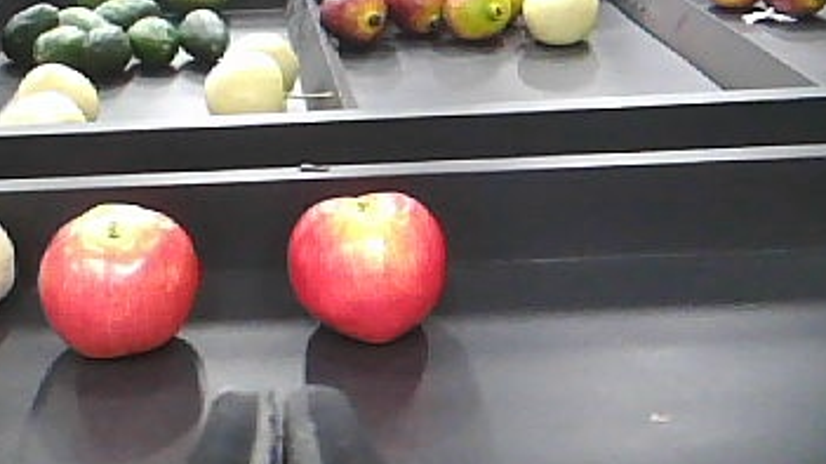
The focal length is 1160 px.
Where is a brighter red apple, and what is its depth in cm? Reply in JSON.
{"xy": [118, 279], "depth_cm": 68.8}
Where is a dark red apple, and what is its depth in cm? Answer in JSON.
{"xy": [368, 257], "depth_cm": 69.2}
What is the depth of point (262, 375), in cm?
69.9
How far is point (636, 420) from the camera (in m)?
0.630
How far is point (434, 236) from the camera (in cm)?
71.9
